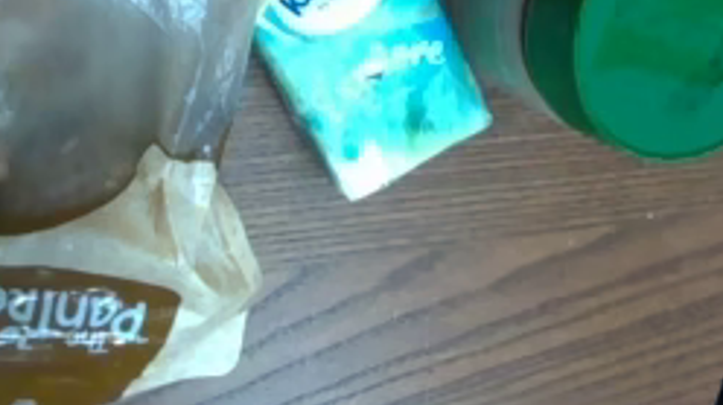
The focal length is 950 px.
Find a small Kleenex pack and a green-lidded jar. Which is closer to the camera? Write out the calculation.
Small Kleenex pack: pixel (354, 36), depth ≈ 27.5 cm
Green-lidded jar: pixel (628, 7), depth ≈ 23.0 cm
Comparison: 23.0 < 27.5
Closer to the camera: green-lidded jar
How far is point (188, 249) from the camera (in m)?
0.261
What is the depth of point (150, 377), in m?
0.296
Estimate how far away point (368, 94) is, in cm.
27.9
